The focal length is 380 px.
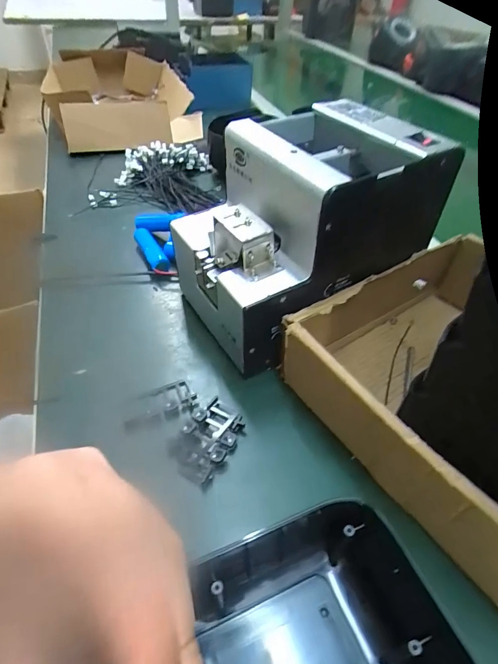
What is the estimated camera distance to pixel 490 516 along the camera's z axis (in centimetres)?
17.1

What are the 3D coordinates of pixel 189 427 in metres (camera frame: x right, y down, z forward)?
(-0.041, 0.065, 0.262)

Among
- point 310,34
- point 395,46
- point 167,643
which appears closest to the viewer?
point 167,643

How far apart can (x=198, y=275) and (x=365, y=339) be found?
15.6 centimetres

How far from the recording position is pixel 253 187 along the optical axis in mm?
292

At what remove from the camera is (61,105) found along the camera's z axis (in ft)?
1.865

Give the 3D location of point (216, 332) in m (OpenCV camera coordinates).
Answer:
(-0.027, 0.000, 0.317)

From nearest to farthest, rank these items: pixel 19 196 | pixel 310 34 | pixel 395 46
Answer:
1. pixel 19 196
2. pixel 395 46
3. pixel 310 34

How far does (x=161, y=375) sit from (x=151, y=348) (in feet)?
0.114

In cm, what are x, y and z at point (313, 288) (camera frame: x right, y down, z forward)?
(4.6, -3.1, 27.3)

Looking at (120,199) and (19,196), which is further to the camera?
(19,196)

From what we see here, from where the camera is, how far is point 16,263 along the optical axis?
0.984 meters

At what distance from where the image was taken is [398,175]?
0.798 feet

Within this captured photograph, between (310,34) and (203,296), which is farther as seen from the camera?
(310,34)

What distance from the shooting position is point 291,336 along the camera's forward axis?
0.249 meters

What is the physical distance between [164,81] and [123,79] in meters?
0.108

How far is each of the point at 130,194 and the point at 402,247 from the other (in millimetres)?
368

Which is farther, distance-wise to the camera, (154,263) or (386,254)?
(154,263)

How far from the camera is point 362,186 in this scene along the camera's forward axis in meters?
0.233

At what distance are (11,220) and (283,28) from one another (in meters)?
1.267

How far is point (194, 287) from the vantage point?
1.042 feet

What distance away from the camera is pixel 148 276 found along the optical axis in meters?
0.386
